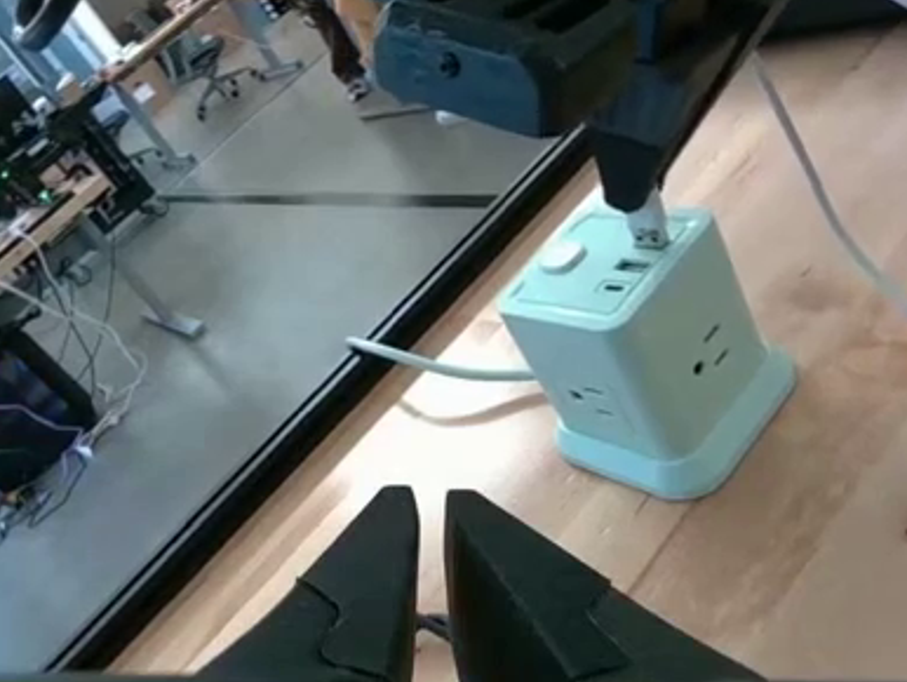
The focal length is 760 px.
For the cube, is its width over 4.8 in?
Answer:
No
